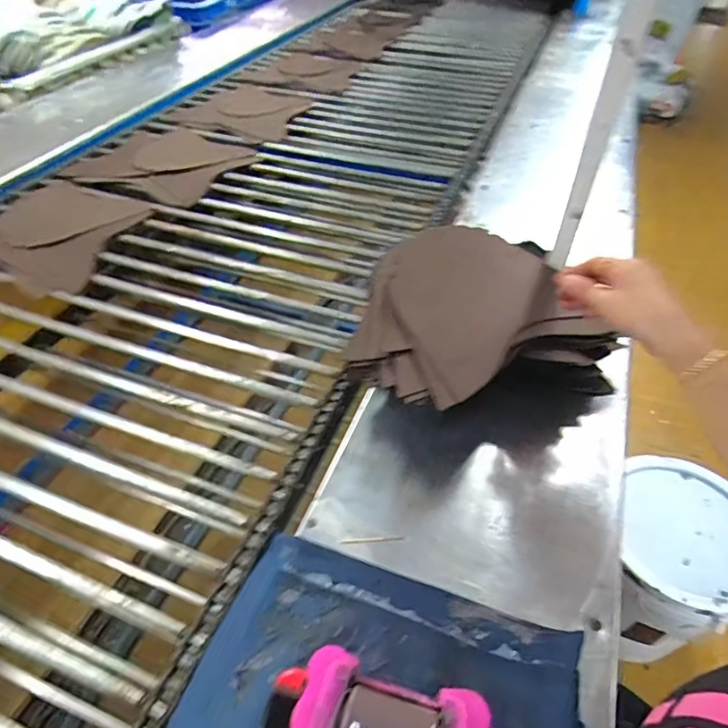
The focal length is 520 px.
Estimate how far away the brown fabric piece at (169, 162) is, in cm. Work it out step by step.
Opposite edges: (61, 174), (254, 152)
Real size ≈ 42.8 cm
Apparent size = sqrt((254 - 61)^2 + (174 - 152)^2) = 194 px
Depth = focal length * real size / apparent size = 520 * 42.8 / 194 = 114.7 cm
